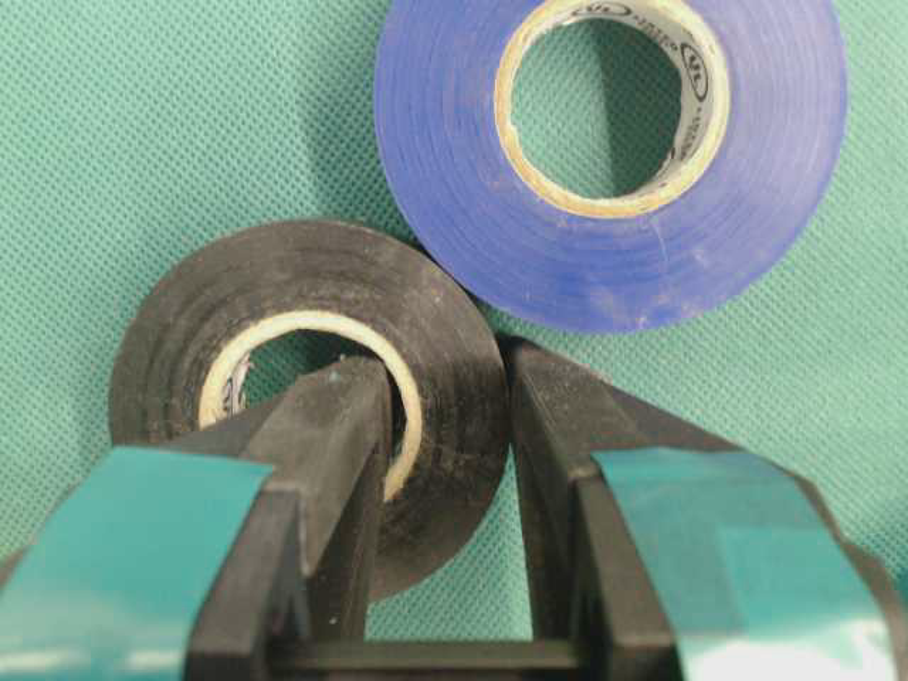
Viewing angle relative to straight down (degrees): 11
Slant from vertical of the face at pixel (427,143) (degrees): 86
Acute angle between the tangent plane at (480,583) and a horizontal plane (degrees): 0
